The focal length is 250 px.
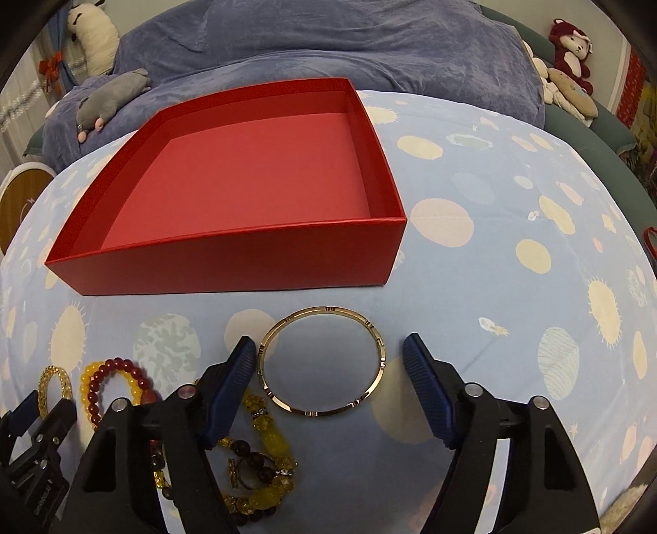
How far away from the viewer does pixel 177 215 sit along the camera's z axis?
6.81 inches

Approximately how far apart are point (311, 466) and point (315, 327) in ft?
0.227

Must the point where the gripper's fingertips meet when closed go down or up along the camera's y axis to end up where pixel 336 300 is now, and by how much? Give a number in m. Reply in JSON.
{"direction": "up", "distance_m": 0.024}

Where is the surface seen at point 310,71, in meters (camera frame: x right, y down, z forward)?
(-0.061, -0.634, 0.598)

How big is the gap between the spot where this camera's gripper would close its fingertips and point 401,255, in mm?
67

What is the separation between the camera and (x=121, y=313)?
0.423 ft

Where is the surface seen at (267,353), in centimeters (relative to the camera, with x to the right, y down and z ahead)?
(-3.1, 3.8, 11.9)

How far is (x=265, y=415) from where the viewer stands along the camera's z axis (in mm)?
99

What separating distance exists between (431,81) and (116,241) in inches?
35.63

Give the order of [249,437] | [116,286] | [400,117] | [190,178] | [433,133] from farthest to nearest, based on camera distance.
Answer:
[400,117], [433,133], [190,178], [116,286], [249,437]

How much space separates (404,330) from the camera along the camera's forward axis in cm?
12.4

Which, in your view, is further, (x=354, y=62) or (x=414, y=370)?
(x=354, y=62)

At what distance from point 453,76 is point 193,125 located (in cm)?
87.0

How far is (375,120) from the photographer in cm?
25.3

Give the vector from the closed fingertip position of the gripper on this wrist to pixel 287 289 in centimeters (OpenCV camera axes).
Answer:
(-2.4, -3.0, 0.6)

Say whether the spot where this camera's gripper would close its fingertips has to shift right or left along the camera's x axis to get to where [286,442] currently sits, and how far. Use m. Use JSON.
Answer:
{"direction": "left", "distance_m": 0.020}

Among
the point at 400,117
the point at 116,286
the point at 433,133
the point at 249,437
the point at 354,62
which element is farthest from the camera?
the point at 354,62

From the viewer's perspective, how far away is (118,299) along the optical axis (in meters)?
0.134

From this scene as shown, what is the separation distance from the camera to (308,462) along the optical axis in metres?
0.091

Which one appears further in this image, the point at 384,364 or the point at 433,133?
the point at 433,133

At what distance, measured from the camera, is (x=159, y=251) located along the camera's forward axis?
9.9 centimetres

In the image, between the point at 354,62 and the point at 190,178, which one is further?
the point at 354,62

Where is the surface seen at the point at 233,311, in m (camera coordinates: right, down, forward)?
(-0.052, 0.019, 0.131)

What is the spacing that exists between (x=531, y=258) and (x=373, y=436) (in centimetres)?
16.3

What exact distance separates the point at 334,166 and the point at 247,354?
158 mm

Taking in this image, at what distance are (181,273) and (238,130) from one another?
0.212 m

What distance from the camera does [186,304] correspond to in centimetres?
13.3
